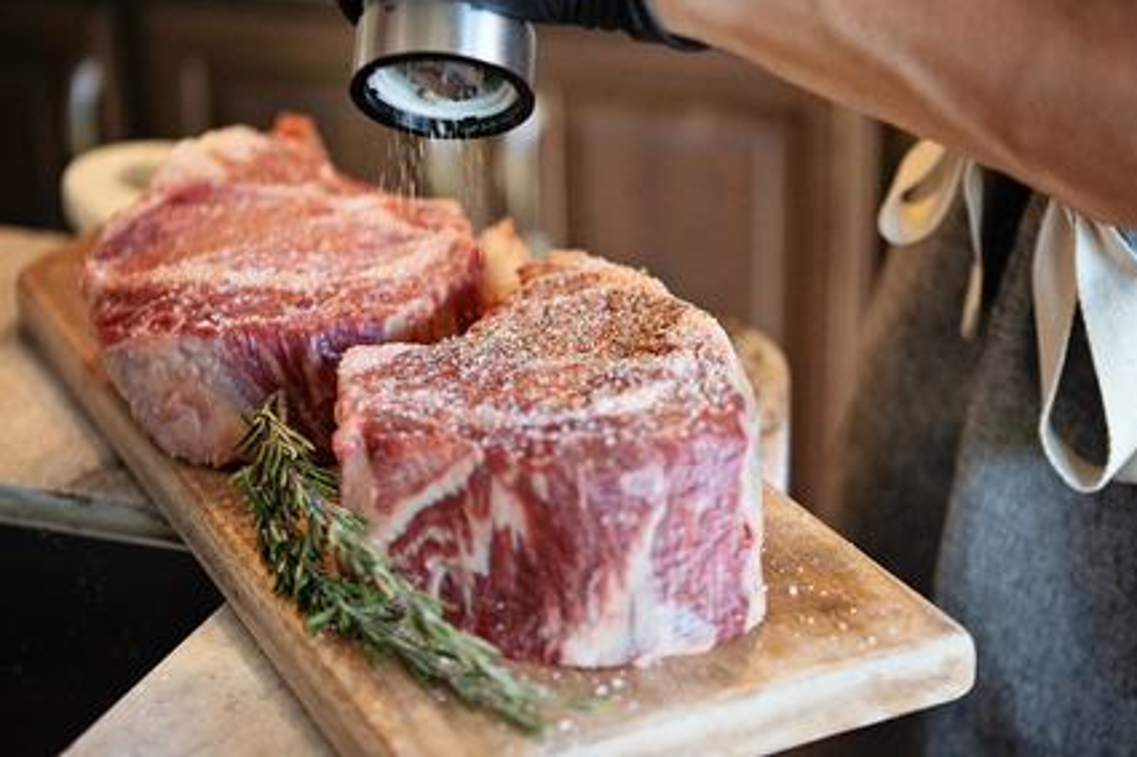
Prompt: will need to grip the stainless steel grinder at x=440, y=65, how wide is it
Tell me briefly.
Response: 57mm

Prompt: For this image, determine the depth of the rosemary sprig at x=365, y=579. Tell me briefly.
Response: 536mm or so.

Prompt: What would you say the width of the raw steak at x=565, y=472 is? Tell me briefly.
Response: 131mm wide.

